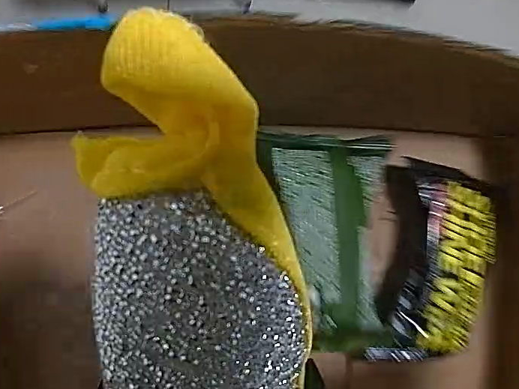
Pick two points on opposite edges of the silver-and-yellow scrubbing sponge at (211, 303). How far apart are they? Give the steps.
Physical size ≈ 4.5 cm
Edges: (92, 319), (308, 291)
Size in pixels = sqrt((308 - 92)^2 + (319 - 291)^2) = 218 px
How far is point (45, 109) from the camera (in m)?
0.200
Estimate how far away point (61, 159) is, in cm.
23.4
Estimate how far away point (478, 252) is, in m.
0.224
